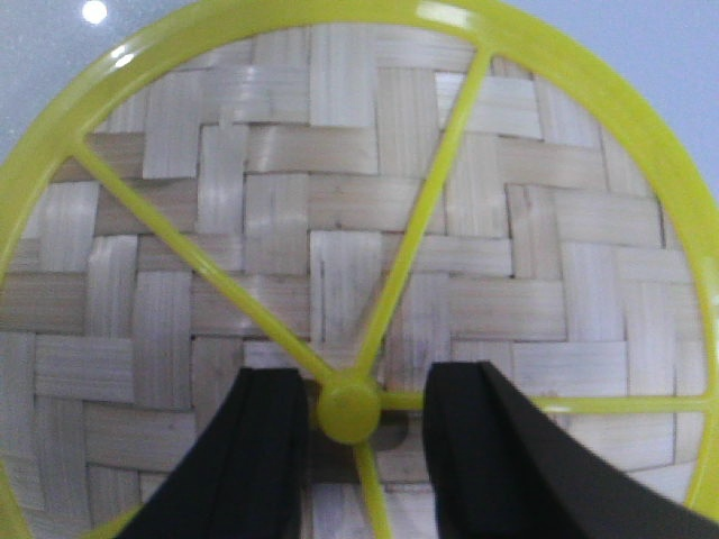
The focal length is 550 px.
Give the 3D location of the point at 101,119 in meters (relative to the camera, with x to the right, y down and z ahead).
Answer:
(-0.066, -0.036, 0.146)

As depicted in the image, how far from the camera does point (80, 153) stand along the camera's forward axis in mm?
146

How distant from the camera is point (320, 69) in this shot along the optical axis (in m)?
0.145

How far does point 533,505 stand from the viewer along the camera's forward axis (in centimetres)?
7.7

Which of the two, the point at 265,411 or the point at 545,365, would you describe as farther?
the point at 545,365

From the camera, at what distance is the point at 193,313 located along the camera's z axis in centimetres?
13.6

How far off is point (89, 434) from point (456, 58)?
0.135 metres

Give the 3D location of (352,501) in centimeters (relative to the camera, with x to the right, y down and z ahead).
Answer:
(-0.1, 5.8, 13.2)

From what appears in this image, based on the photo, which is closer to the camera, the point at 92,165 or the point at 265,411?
the point at 265,411

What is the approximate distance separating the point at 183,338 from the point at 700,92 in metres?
0.171

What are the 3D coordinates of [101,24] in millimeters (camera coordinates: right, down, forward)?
(-77, -70, 169)

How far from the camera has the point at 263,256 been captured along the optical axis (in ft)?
0.443

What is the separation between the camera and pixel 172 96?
5.70 inches

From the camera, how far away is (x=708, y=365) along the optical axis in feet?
0.491

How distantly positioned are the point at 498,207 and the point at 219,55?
8.3 cm

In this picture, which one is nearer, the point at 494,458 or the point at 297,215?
the point at 494,458

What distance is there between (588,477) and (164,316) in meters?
0.101

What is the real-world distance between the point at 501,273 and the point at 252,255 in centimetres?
6.2

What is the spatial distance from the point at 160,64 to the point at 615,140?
12.3 centimetres

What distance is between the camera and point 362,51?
0.480 feet

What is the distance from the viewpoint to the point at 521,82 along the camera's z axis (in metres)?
0.148
